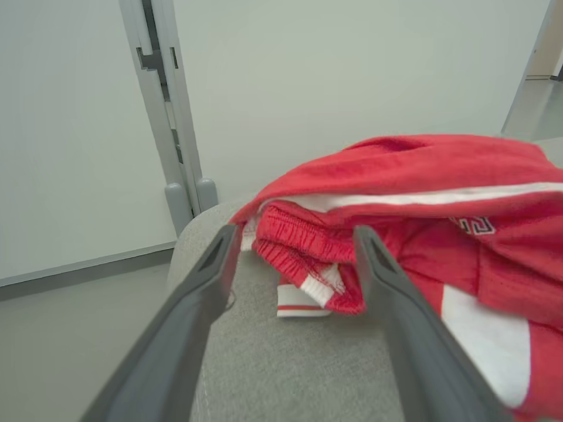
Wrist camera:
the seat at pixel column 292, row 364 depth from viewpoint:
19.1 centimetres
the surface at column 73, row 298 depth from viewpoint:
66.4 centimetres
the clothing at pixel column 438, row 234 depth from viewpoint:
16.4 centimetres
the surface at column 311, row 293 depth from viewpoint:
17.7 centimetres
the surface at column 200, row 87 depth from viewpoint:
55.0 centimetres
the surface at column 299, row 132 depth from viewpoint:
66.6 centimetres
